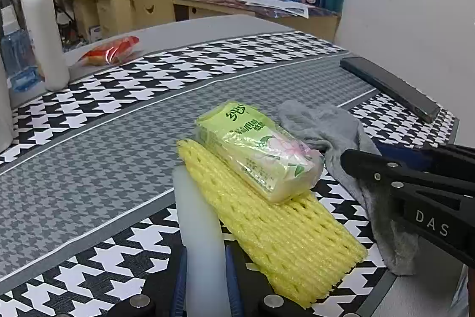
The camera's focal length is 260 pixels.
Prompt: how big is the tissue pack lengthwise
Give it in millimetres.
Response: 77 millimeters

Prompt: Point to any table.
Response: (43,185)

